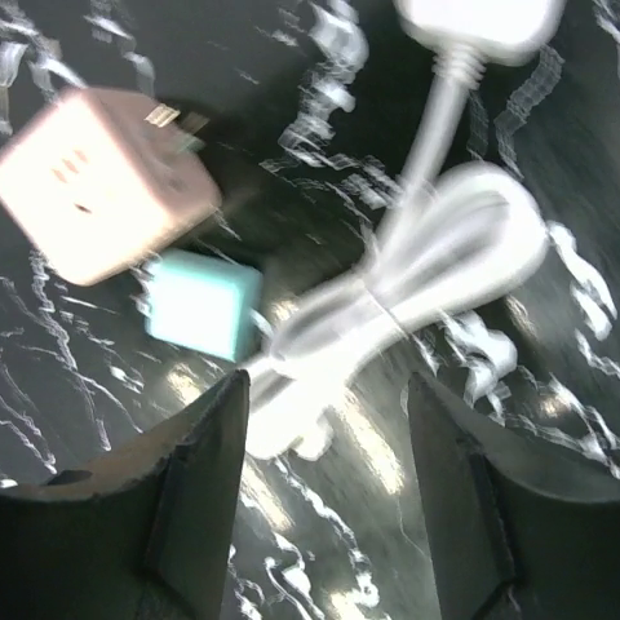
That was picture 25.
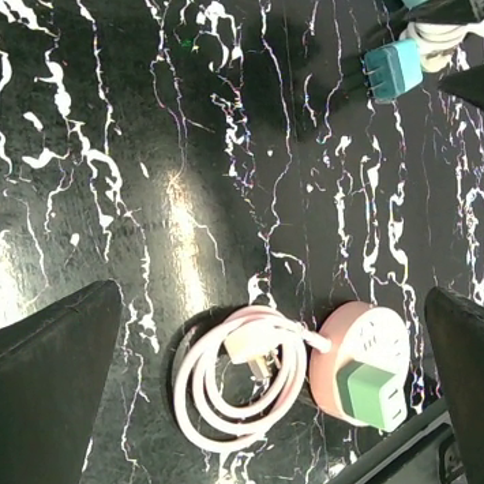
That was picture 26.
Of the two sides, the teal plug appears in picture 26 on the right.
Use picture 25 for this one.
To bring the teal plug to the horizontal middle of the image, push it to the right.
